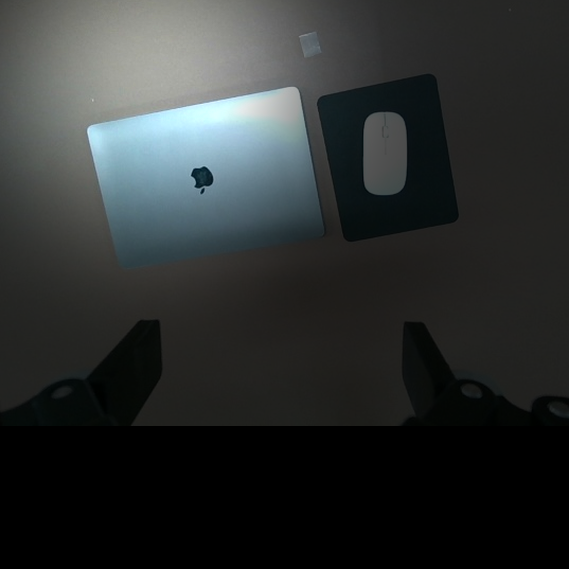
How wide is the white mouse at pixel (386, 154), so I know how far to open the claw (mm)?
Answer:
59
